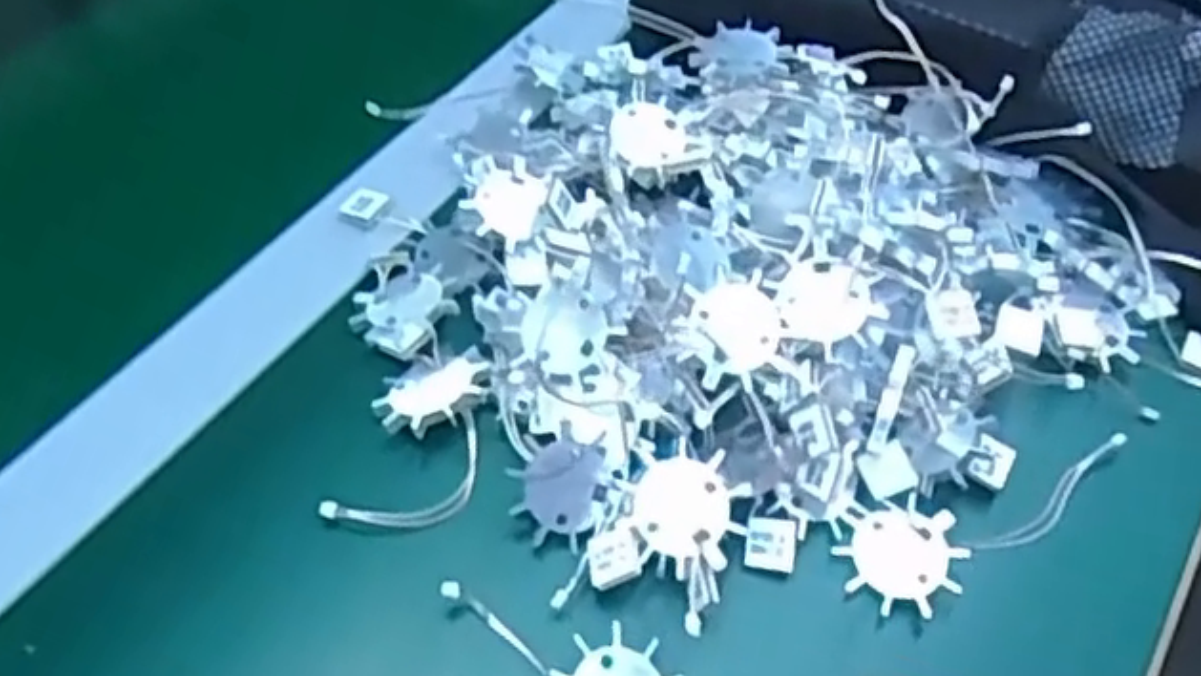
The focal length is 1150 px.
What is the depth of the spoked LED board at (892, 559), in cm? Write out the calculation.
Endpoints: (831, 554), (970, 554)
Physical size ≈ 4.5 cm
Size in the image = 970 - 831 = 139 px
Distance from the camera = focal length × physical size / size in the image = 1150 × 4.5 / 139 = 37.2 cm
